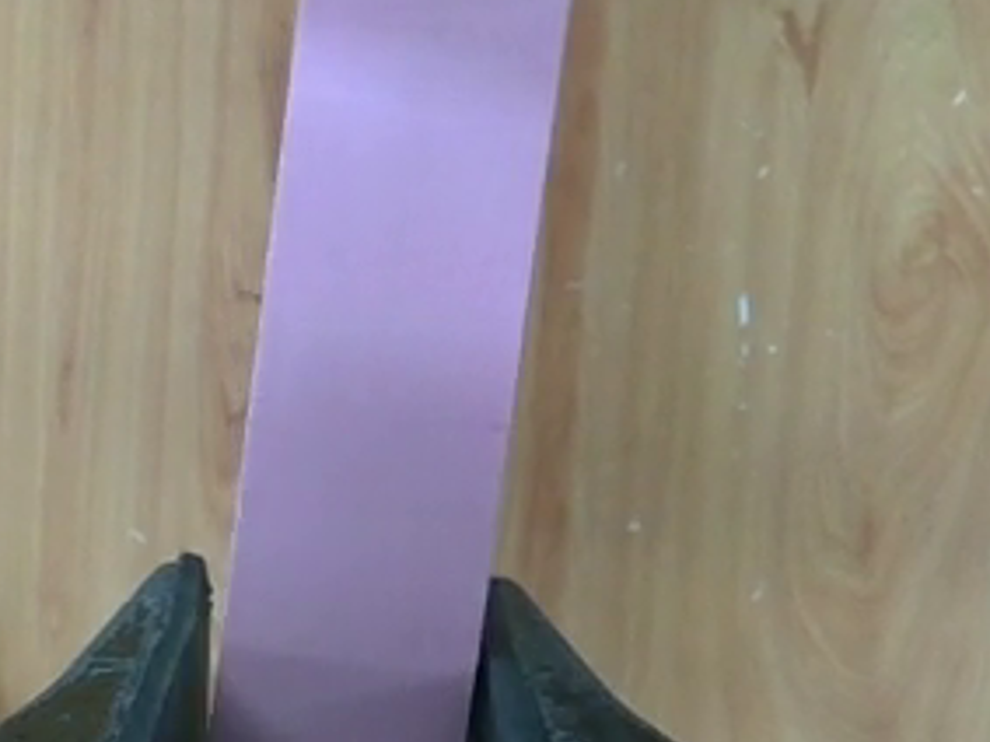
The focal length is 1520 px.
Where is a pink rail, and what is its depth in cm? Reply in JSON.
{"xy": [432, 92], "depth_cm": 12.0}
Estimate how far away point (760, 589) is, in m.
0.433
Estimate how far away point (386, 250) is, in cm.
12.1
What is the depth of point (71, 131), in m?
0.521
